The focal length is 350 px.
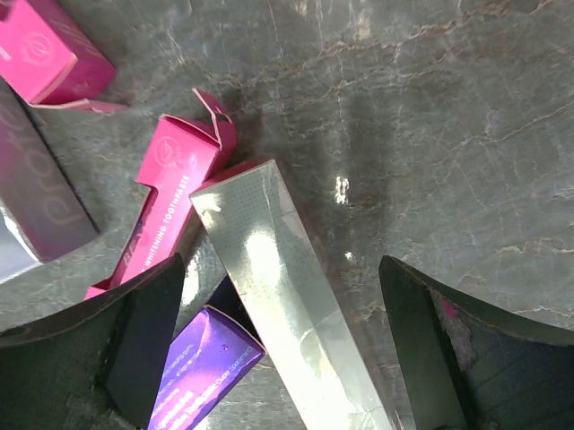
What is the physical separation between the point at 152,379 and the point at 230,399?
13.9cm

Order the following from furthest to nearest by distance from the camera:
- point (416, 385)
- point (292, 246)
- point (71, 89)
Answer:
point (71, 89) → point (292, 246) → point (416, 385)

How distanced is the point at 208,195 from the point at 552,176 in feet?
0.61

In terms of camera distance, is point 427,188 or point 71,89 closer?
point 71,89

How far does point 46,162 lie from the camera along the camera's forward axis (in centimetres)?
19.3

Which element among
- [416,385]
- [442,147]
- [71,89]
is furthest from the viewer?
[442,147]

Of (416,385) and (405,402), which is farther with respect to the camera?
(405,402)

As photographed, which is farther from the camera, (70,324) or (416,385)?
(416,385)

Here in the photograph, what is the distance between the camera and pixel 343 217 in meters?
0.20

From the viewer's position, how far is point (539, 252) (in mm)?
202

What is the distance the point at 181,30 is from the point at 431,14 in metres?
0.13

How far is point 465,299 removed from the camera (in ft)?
0.31

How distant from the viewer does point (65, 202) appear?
0.641 feet

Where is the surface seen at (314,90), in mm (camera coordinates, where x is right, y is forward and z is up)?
(15, 187, 67)

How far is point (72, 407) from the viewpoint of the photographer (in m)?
0.07

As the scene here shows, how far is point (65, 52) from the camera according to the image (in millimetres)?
154

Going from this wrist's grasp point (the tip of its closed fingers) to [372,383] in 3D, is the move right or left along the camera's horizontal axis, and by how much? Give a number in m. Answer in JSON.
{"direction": "right", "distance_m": 0.042}

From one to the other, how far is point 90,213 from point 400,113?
0.618ft

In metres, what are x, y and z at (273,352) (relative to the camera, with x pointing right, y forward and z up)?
(-0.006, 0.156, -0.061)

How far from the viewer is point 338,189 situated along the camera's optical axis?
199 mm

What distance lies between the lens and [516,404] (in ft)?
0.21

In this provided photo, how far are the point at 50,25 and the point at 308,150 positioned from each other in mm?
133

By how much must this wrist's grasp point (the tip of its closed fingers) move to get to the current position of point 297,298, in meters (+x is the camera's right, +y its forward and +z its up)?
(0.007, 0.001, -0.015)

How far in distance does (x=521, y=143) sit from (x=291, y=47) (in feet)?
0.44

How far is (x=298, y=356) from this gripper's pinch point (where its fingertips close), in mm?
44

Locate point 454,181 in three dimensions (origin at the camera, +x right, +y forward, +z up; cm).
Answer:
(9.4, 19.5, 1.9)

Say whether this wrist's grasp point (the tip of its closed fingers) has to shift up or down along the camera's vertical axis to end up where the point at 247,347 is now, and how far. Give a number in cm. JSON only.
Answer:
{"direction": "down", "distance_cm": 4.3}
